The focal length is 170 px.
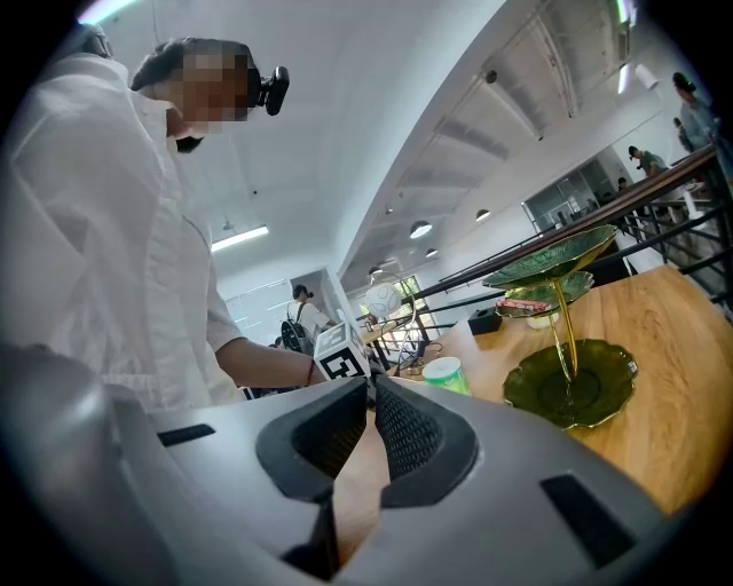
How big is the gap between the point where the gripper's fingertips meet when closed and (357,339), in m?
0.19

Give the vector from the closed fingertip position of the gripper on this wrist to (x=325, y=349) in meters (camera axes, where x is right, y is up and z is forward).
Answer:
(-0.054, -0.032, 0.140)

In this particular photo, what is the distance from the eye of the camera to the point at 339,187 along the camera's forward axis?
97.09 inches

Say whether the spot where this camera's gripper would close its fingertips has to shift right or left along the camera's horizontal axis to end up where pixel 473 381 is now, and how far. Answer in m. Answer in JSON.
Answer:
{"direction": "right", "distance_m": 0.287}

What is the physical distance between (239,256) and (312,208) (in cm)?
187.2

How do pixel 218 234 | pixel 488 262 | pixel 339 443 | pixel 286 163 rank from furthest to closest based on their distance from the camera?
pixel 218 234, pixel 286 163, pixel 488 262, pixel 339 443

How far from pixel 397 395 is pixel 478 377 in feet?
1.50

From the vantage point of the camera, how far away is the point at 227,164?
1.77 meters

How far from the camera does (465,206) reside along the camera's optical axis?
503.1 cm

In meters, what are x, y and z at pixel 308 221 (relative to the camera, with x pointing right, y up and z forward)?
(-1.357, 1.647, 3.765)

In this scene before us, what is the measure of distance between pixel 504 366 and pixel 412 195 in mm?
4636

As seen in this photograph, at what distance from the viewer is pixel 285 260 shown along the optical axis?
3502mm

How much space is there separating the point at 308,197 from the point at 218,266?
239.9 cm

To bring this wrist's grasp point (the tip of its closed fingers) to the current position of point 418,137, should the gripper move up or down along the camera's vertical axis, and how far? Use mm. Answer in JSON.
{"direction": "up", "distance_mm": 1352}

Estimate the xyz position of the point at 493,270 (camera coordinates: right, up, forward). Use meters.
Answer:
(0.859, 0.147, 1.030)

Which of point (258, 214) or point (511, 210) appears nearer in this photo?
point (258, 214)

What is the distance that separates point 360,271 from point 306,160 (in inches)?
141.17

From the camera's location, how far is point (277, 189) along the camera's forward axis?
8.719 feet

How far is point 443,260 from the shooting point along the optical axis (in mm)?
6020

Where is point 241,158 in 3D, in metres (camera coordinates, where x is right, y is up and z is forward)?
(-1.825, 1.940, 1.812)

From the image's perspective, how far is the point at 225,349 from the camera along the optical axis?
9.75 inches

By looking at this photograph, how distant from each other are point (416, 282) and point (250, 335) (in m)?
5.20

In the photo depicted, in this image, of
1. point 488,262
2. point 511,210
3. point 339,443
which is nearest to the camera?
point 339,443

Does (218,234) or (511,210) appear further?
(511,210)

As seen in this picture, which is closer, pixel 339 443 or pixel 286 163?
pixel 339 443

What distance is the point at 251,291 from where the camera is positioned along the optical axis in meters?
3.18

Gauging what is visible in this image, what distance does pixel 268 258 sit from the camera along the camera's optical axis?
133.58 inches
